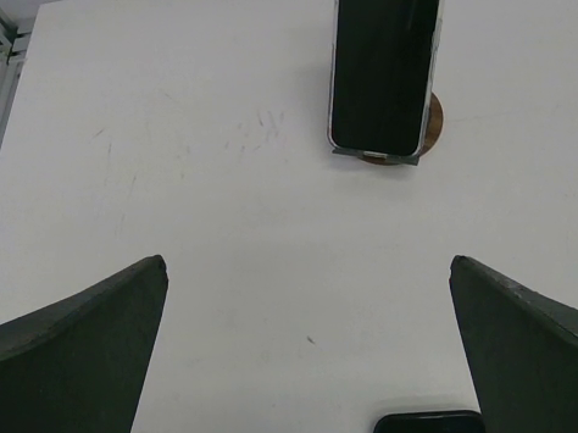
Could you estimate how far point (492,12) is from the camera in inches? approximately 17.9in
what's the real distance point (255,417) to point (492,12)
Report lengths in inches. approximately 16.6in
In this picture, how far from the camera is point (572,226) in inches? approximately 13.7in
